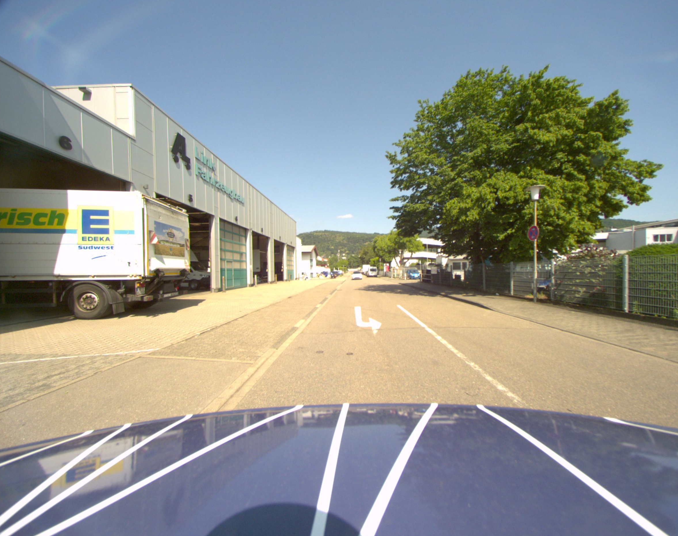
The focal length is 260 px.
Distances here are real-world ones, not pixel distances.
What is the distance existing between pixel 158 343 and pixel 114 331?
2015 millimetres

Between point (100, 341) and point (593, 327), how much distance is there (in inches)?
473

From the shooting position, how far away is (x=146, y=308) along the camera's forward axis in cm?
957

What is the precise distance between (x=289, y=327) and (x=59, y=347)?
482 cm

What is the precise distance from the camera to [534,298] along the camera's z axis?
12766 mm

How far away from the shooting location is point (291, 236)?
115 ft

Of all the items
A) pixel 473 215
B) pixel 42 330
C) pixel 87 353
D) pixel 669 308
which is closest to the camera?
pixel 87 353

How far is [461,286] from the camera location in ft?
59.2

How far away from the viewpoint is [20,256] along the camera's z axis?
727 cm

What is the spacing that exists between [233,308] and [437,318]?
807 centimetres

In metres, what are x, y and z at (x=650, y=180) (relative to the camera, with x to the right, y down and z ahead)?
(13.93, -3.87, 11.32)

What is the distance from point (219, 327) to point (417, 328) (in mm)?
5590

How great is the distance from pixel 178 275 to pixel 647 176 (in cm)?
2001

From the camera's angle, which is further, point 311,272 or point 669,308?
point 311,272

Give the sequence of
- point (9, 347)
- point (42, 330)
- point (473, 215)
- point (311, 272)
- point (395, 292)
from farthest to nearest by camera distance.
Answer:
point (311, 272) → point (395, 292) → point (473, 215) → point (42, 330) → point (9, 347)

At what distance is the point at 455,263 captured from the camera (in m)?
35.1

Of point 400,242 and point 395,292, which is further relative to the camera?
point 400,242

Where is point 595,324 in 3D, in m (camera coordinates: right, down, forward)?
(6.93, 1.52, 6.81)

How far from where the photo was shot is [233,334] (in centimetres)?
674

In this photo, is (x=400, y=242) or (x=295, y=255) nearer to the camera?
(x=295, y=255)

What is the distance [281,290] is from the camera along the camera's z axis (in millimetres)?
20282

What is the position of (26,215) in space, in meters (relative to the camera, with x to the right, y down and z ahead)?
(-8.35, -1.40, 7.28)

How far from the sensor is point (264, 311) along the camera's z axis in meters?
10.4
